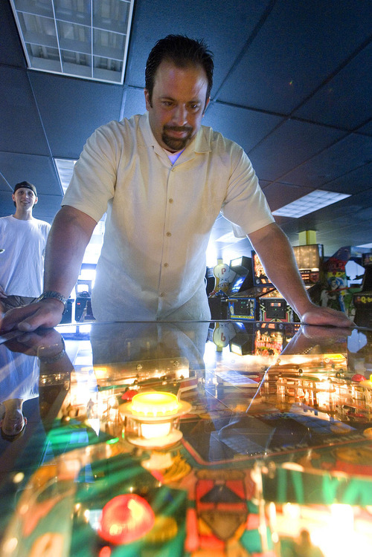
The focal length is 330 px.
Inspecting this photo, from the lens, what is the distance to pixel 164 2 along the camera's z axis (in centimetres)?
190

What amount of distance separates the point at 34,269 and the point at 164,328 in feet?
6.81

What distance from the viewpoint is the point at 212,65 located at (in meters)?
1.22

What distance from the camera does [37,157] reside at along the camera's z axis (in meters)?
3.76

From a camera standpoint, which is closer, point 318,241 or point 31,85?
point 31,85

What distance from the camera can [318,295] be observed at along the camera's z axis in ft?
17.2

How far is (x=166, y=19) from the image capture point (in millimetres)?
2020

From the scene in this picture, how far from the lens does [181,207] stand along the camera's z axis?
1304 millimetres

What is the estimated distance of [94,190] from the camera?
116 cm

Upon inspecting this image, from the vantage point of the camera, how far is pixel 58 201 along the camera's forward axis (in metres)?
5.38

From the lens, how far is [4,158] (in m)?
3.78

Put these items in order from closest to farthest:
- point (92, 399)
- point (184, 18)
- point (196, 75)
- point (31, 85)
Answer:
point (92, 399)
point (196, 75)
point (184, 18)
point (31, 85)

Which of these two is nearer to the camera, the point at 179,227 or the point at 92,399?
the point at 92,399

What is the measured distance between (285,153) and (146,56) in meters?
1.92

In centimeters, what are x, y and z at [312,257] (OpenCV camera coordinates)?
(204, -34, 541)

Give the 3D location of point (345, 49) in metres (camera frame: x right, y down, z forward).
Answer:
(1.07, -1.53, 2.23)

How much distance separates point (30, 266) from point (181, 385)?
2.58 m

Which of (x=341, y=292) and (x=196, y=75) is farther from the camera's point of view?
(x=341, y=292)

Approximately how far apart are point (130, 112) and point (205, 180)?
2.08m

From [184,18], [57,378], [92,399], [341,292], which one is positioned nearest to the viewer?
[92,399]

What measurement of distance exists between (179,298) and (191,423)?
107 cm

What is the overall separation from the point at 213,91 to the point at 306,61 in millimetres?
717

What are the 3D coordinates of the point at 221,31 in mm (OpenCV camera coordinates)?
(222, -1553, 2094)
